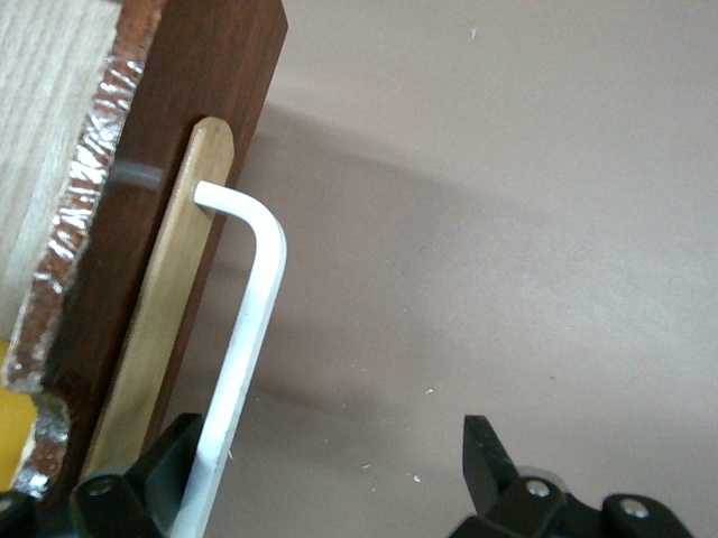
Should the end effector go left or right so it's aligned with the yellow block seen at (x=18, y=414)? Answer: left
